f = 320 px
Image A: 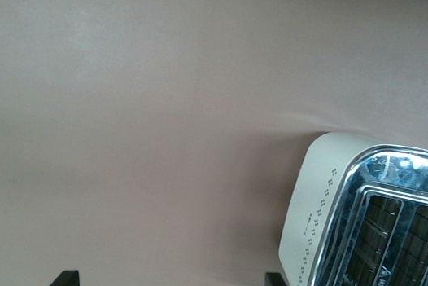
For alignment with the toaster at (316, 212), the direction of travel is right.
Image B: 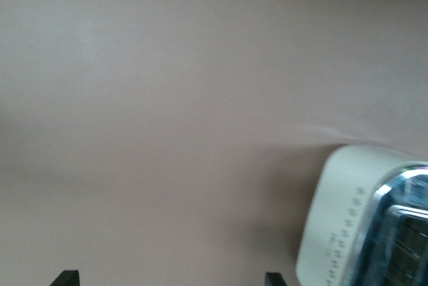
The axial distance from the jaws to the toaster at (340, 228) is 21.0 cm.
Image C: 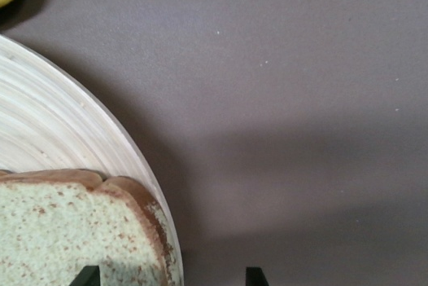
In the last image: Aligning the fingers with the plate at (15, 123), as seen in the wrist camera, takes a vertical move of 8.1 cm up.
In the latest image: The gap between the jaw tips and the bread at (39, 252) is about 7.5 cm.
